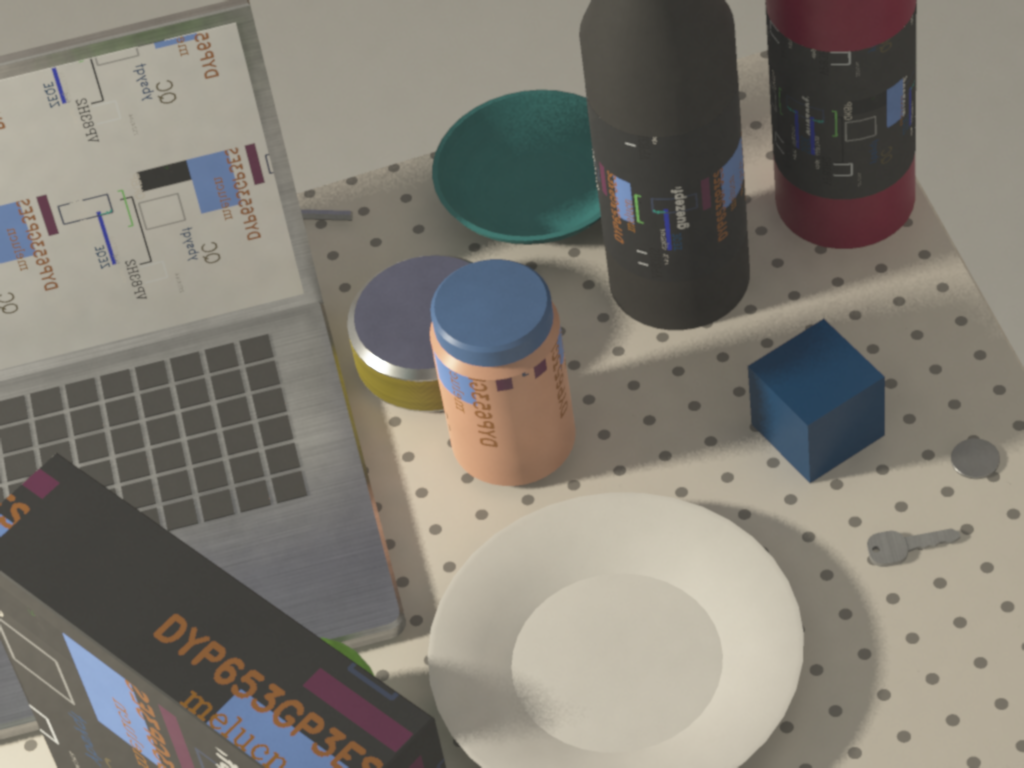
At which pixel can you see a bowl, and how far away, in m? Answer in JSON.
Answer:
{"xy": [520, 168], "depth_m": 1.612}

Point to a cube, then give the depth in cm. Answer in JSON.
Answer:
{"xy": [817, 400], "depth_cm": 143.5}

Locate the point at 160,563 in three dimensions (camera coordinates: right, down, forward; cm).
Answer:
(-13.4, 6.8, 110.3)

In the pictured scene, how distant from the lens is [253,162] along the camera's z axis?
58.41 inches

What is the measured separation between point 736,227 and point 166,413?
31.3 centimetres

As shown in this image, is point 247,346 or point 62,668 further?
point 247,346

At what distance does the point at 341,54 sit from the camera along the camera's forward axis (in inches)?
108.34

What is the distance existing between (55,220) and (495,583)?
11.56 inches

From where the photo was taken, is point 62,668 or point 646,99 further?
point 646,99

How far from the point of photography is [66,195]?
1472mm

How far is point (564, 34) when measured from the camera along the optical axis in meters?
2.737

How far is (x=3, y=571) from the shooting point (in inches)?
43.65

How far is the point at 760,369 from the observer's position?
145.1cm

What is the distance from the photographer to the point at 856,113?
4.837 feet

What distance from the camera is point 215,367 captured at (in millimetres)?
1535

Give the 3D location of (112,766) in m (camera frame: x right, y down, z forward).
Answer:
(-0.164, 0.157, 1.187)

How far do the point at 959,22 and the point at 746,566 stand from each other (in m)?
1.376

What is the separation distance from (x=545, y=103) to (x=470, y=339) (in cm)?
25.9

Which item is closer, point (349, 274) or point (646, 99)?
point (646, 99)
